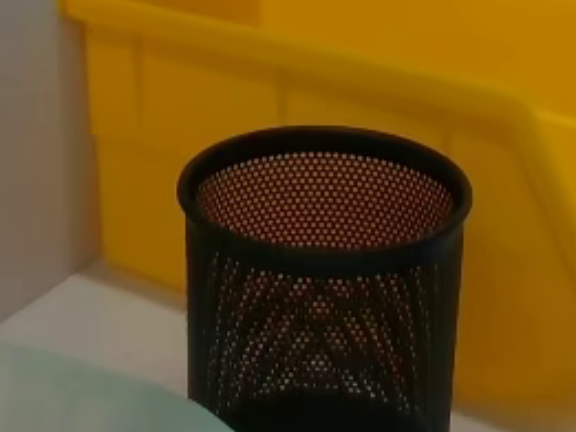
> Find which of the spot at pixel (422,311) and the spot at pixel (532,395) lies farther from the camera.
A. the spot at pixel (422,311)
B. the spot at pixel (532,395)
B. the spot at pixel (532,395)
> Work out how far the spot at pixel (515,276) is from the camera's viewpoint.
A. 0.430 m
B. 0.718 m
A. 0.430 m
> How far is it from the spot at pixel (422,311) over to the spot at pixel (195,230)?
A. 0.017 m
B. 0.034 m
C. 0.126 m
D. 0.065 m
D. 0.065 m
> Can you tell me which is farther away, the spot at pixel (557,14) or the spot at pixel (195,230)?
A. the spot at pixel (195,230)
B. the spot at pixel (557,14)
B. the spot at pixel (557,14)
